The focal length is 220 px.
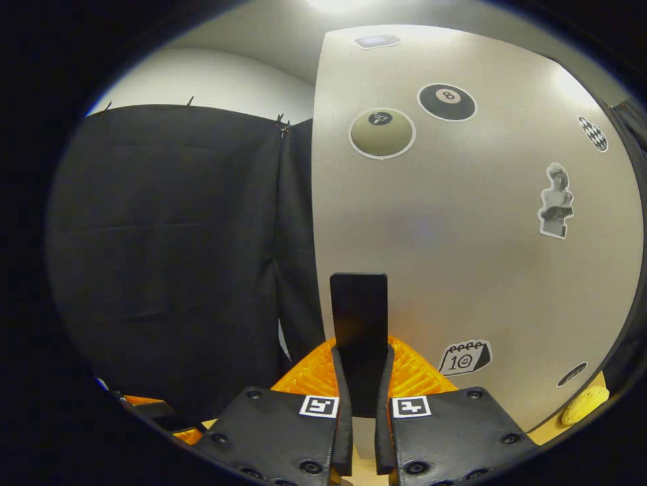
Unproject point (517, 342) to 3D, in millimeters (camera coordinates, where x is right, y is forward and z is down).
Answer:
(156, 104, 96)

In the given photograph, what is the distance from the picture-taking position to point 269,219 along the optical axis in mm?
1187

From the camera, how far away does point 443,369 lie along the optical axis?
131 millimetres

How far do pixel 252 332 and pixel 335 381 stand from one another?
1130 mm

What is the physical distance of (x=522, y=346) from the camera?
0.334 feet

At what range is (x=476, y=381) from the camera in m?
0.118

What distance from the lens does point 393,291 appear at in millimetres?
144

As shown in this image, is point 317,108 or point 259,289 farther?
point 259,289

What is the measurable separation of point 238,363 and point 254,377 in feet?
0.485

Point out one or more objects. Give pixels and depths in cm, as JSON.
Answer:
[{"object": "cabinet door", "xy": [471, 236], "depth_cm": 12.3}, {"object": "tan ball sticker", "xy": [381, 133], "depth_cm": 14.6}, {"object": "black ball sticker", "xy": [447, 102], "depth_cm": 12.1}]

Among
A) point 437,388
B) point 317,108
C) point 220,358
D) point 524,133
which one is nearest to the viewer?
point 437,388

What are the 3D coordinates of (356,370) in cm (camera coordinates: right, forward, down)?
(1.5, 10.3, 8.3)

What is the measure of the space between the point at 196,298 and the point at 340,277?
40.92 inches

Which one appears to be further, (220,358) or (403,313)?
(220,358)

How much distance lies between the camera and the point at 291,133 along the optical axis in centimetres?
124.0

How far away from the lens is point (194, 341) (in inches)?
32.78

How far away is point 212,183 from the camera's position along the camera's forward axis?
0.992 meters

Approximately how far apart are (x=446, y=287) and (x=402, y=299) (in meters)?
0.034
